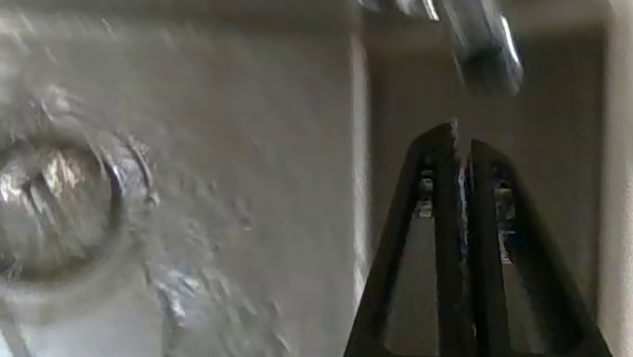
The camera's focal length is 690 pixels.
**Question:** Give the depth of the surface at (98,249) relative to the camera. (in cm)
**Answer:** I'd say 43.5cm.

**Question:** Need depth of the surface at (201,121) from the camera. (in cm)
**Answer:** Around 47.5cm.

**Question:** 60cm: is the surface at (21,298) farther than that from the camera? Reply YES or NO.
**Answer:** NO

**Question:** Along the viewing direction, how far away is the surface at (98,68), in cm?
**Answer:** It's 42.4cm away.

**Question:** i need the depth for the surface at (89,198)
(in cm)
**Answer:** It's 42.9cm away.

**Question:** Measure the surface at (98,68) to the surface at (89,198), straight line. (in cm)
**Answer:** Best guess: 7.7cm.

